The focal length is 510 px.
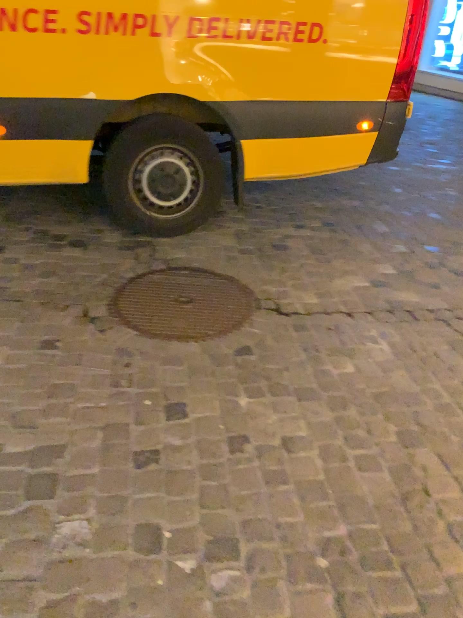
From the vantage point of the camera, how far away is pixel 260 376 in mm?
2037

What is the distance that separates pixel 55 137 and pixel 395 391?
6.84 ft

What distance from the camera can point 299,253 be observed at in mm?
3076

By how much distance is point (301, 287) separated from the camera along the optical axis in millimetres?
2730

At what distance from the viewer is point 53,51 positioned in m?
2.47

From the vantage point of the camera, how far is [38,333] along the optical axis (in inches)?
86.8

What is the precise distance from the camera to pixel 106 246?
9.87ft

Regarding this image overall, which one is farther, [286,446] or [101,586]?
[286,446]

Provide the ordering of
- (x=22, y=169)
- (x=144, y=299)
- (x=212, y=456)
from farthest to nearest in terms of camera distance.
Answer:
1. (x=22, y=169)
2. (x=144, y=299)
3. (x=212, y=456)

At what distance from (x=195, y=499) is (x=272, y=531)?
240 millimetres

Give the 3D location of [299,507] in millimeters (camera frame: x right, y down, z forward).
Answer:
(200, 596, 1492)

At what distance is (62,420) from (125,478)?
1.15ft

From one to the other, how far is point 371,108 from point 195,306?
5.47ft

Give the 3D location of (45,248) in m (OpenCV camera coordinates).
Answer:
(-1.05, -0.31, 2.91)

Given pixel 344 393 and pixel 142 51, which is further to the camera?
pixel 142 51

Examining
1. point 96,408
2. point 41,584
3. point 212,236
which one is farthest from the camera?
point 212,236

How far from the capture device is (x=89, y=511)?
1435 millimetres

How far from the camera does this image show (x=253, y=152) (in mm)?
3102

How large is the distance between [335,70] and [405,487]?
7.50ft

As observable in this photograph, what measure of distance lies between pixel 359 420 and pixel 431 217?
2.40 m

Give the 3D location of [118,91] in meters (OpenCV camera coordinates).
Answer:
(-0.58, -1.08, 2.63)

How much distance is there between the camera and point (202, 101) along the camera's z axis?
2.76 meters

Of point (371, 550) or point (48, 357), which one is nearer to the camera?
point (371, 550)
